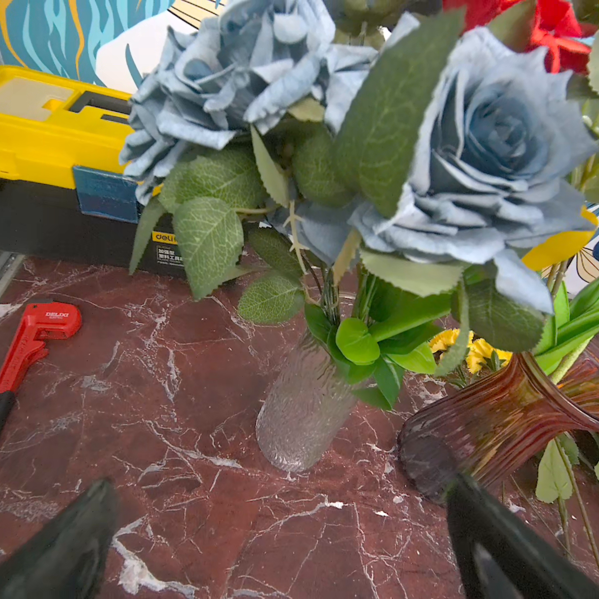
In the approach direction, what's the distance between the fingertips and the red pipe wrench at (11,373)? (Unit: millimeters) Looks like 219 millimeters.
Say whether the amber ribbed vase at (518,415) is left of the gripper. No
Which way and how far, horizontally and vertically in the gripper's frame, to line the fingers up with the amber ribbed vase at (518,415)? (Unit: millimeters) You'd move 204 millimeters to the right and 126 millimeters down.
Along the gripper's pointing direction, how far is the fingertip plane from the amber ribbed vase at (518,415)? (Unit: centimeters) About 15.2 centimeters along the axis.
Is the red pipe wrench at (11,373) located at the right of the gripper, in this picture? No
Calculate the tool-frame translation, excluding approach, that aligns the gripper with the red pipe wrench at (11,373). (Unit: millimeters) To line the gripper up with the red pipe wrench at (11,373) in its own frame, it should move 284 millimeters to the left and 137 millimeters down.
